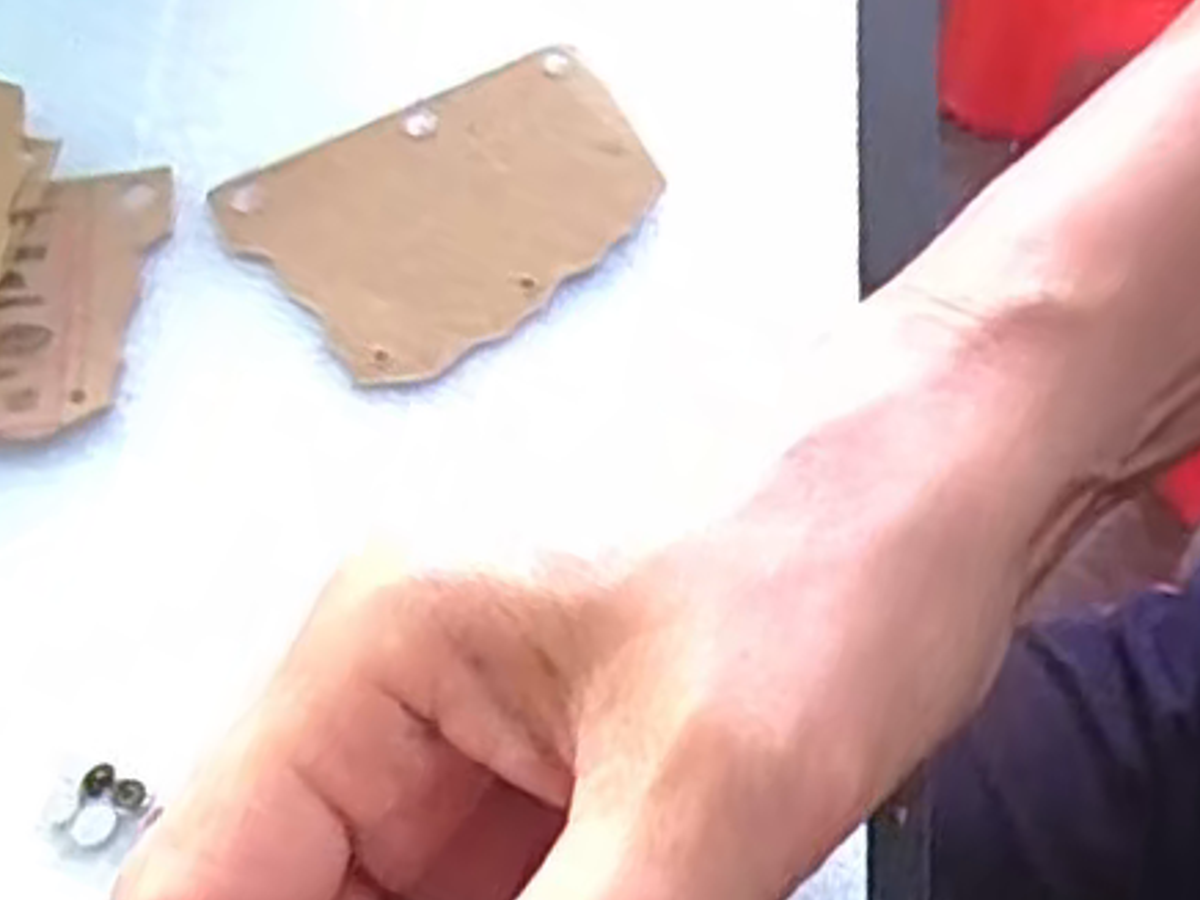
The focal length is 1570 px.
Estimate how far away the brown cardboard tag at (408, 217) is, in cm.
29.9
